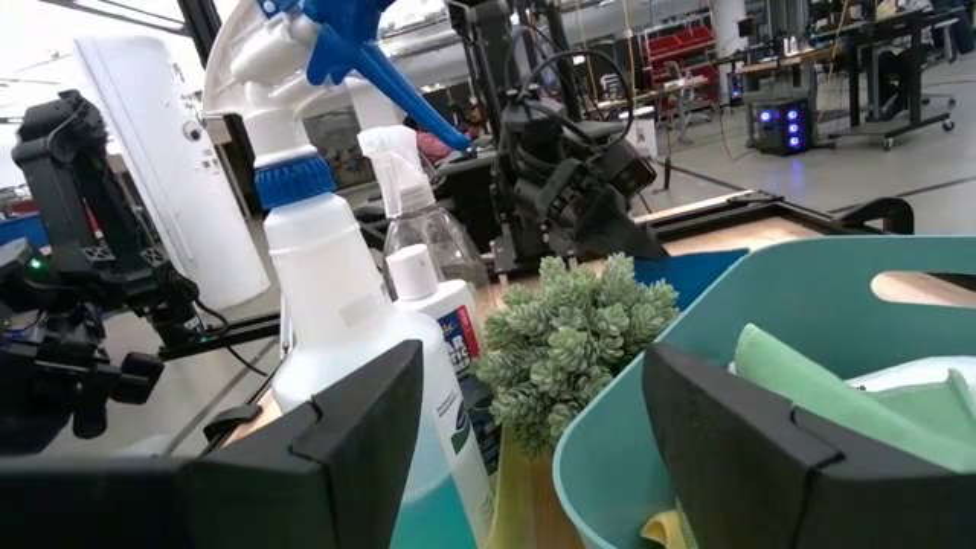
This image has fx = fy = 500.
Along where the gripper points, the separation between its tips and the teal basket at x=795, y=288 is 20.5cm.
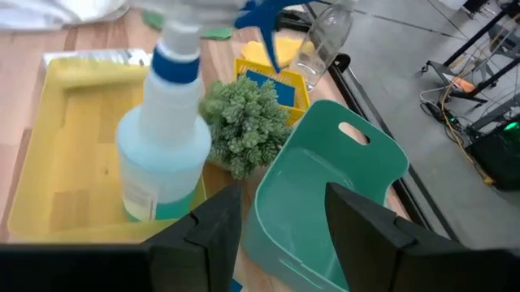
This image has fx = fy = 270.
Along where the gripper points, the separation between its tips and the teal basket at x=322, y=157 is 38.1cm.
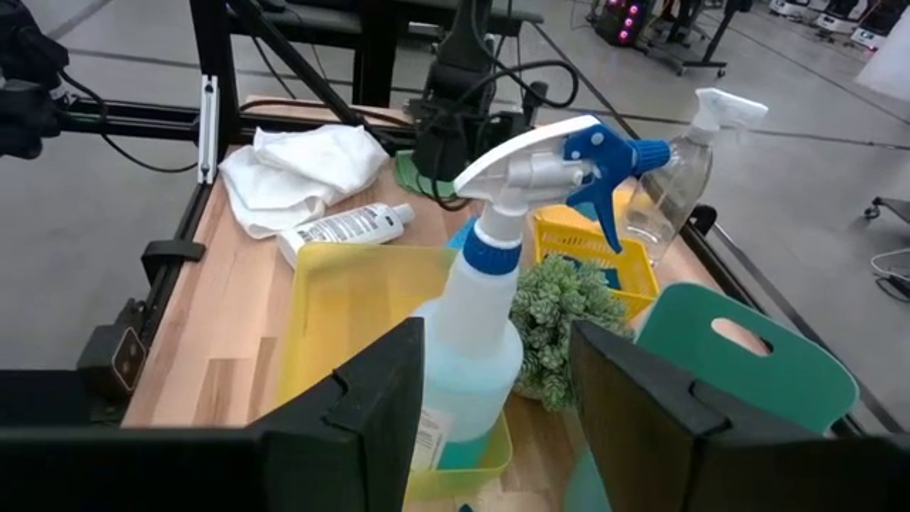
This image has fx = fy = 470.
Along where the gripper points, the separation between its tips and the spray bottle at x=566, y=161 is 13.7cm.
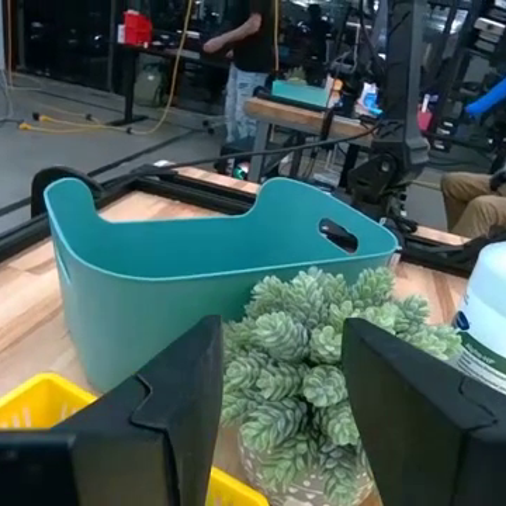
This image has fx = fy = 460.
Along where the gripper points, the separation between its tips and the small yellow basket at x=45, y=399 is 12.7cm.
